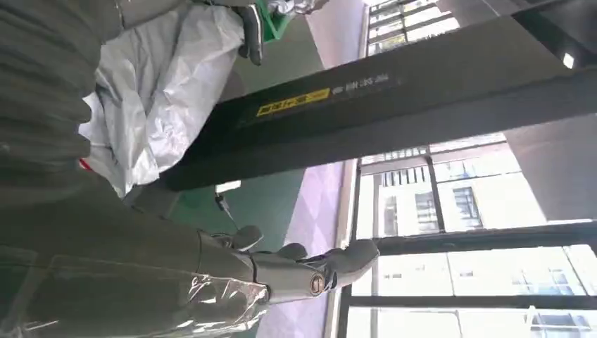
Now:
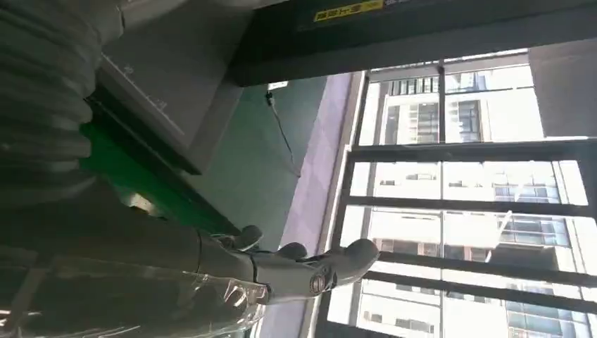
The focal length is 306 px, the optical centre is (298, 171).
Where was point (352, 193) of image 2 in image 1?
[354, 292]
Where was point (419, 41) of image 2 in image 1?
[369, 129]
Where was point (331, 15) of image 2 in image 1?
[274, 109]
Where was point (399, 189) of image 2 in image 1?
[407, 282]
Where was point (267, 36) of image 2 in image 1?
[207, 134]
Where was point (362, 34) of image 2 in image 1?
[305, 126]
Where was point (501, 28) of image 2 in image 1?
[462, 109]
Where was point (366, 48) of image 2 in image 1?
[309, 140]
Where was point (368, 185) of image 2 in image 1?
[371, 282]
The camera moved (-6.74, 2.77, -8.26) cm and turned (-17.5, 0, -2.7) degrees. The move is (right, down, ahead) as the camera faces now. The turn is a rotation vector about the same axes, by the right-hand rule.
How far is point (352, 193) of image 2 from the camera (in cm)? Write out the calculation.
Same point in image 1: (354, 292)
Lens distortion: small
Corrected for the turn = (354, 292) rotated by (17.5, 0, 2.7) degrees = (347, 195)
Parallax in x = 347 - 352 = -5 px, too small to triangulate
Depth by eye ≈ 318.7 cm
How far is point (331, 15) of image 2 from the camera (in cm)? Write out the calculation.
Same point in image 1: (274, 109)
Lens distortion: small
Corrected for the turn = (274, 109) rotated by (17.5, 0, 2.7) degrees = (277, 0)
Parallax in x = 277 - 331 = -54 px
Pixels from centre = 277 - 298 = -21 px
Depth = (focal length · move right - pixels from centre · move ahead) / parallax = (306 · (-6.74) - (-21) · (-8.26)) / (-54) = (-2062.44 - 173.46) / (-54) = -2235.9 / (-54) = 41.4 cm
